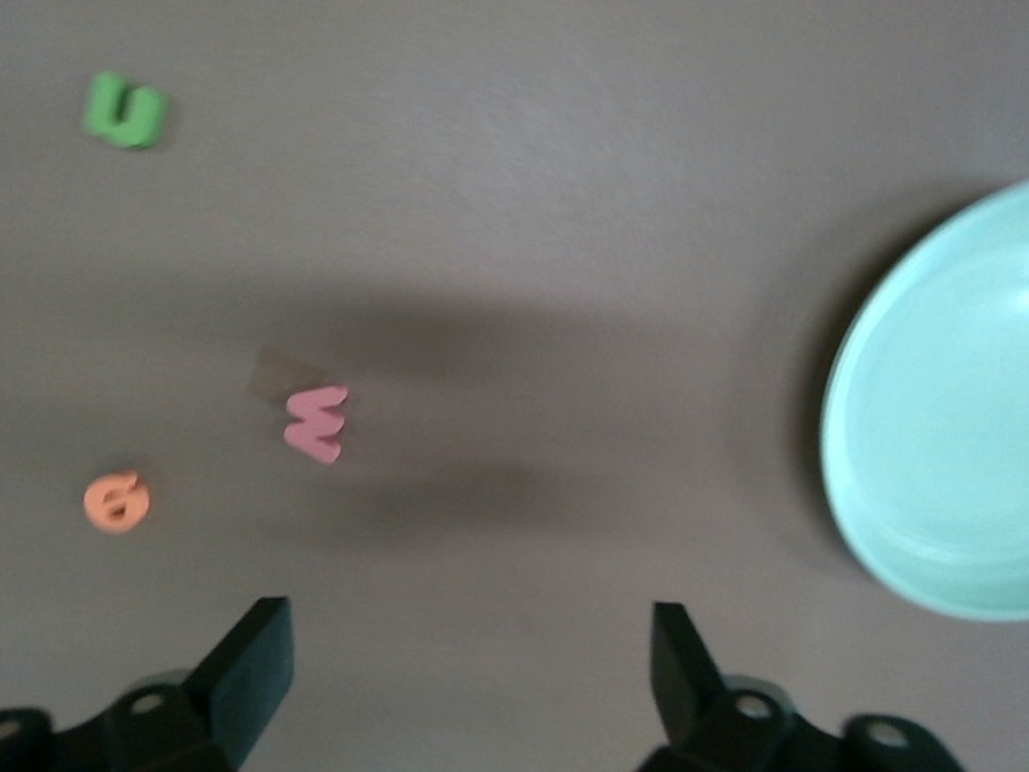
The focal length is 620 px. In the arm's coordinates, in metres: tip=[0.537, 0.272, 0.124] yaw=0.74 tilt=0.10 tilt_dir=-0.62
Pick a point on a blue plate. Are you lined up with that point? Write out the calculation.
Blue plate: pixel (926, 398)
Spot straight below the gripper: (486, 459)
Gap right in the image ≈ 0.202 m
Gap up in the image ≈ 0.025 m
Image right, in the arm's axes = (cos(yaw), sin(yaw)) = (cos(0.74), sin(0.74)) = (0.738, 0.674)
Image up, in the arm's axes = (-sin(yaw), cos(yaw)) = (-0.674, 0.738)
Move = gap right × image right + gap up × image up = 0.202 × (0.738, 0.674) + 0.025 × (-0.674, 0.738) = (0.132, 0.155) m
Goal = tip + move = (0.537, 0.272) + (0.132, 0.155) = (0.669, 0.427) m
Distance to move = √(0.132² + 0.155²) = 0.204 m
Lined up (within 0.02 m)? 0.204 ≥ 0.02, so no
